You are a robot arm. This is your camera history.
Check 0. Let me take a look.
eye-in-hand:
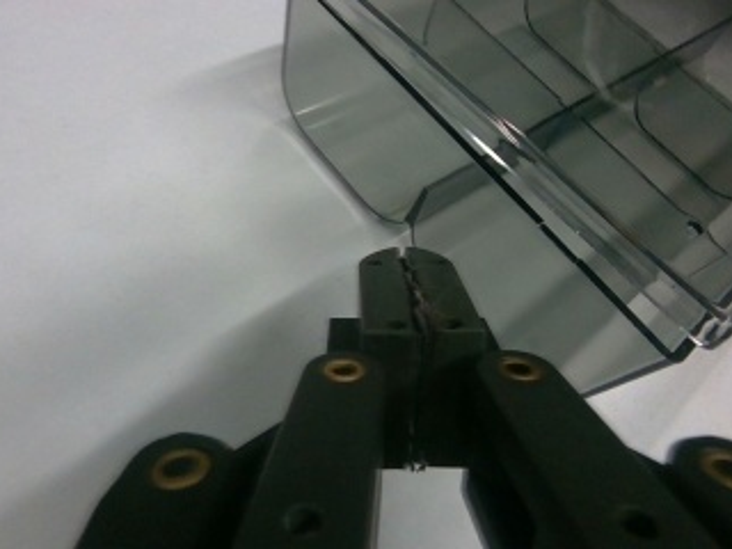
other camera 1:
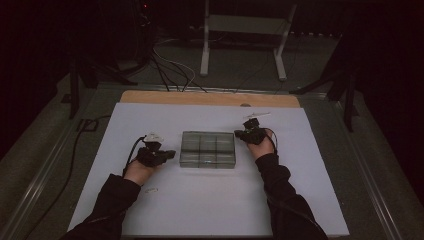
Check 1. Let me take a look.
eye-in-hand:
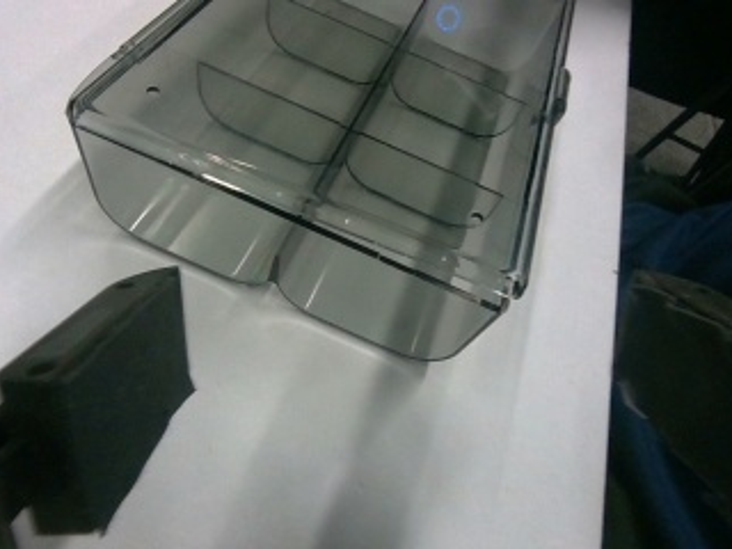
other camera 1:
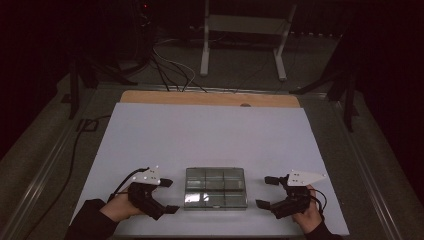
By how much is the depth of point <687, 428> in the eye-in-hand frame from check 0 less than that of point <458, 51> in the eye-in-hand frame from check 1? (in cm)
12.8
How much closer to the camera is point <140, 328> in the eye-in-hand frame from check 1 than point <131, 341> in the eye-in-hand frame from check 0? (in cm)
3.6
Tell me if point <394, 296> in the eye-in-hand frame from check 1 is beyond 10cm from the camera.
Yes
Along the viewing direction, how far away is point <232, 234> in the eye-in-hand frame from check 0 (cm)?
13.4
